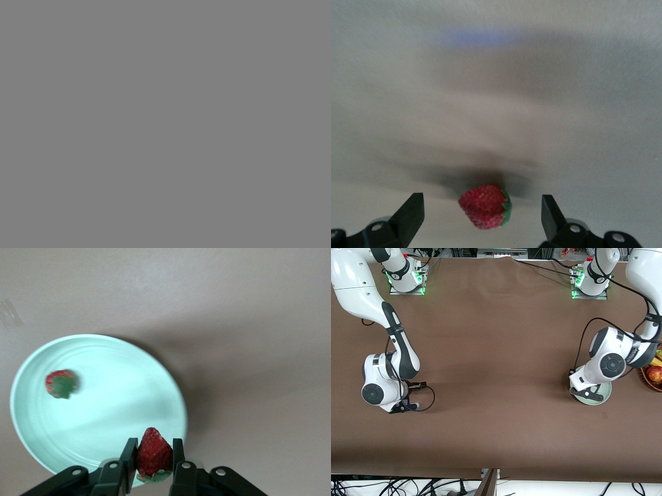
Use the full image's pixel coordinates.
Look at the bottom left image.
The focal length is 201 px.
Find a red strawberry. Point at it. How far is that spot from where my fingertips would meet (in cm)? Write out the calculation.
Where the fingertips would meet: at (154, 449), depth ≈ 16.4 cm
Red strawberry: at (153, 455), depth ≈ 13.7 cm
Forward = object depth − fingertip depth = 13.7 − 16.4 = -2.7 cm
Right of the fingertips ≈ 0.1 cm
Down from the fingertips ≈ -0.7 cm
Distance = √(forward² + right² + down²) = √((-2.7)² + 0.1² + (-0.7)²) = 2.8 cm
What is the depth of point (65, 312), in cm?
21.6
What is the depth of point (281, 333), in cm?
21.4
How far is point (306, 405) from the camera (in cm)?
23.8
